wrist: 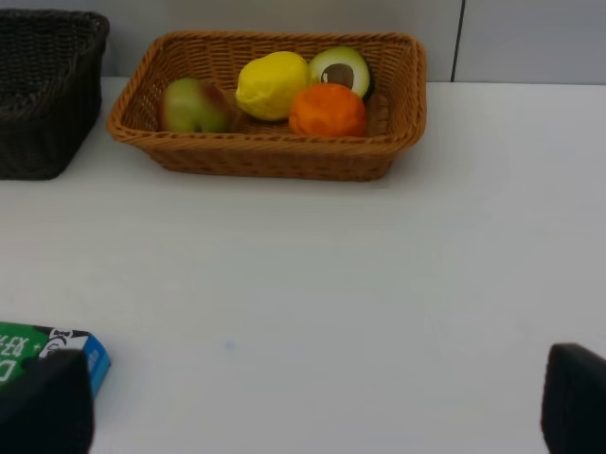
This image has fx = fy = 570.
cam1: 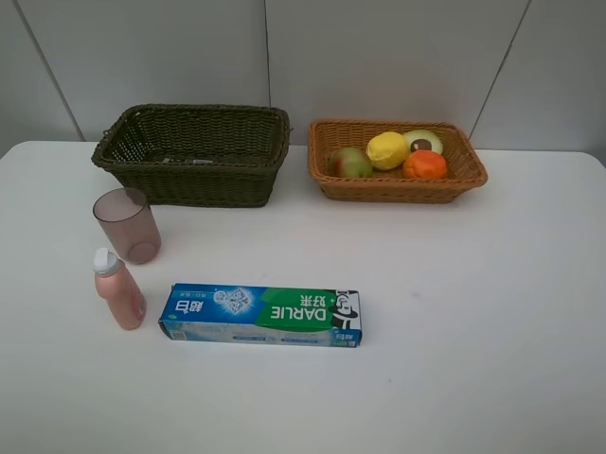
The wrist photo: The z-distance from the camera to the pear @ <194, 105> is 528 mm.
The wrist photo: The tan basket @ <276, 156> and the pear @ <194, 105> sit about 89 mm from each other.
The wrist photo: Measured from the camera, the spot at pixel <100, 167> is 593 mm away.
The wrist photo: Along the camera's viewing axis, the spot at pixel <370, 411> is 391 mm out.
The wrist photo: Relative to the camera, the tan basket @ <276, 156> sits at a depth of 523 mm.
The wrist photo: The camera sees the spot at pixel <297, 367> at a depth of 418 mm.
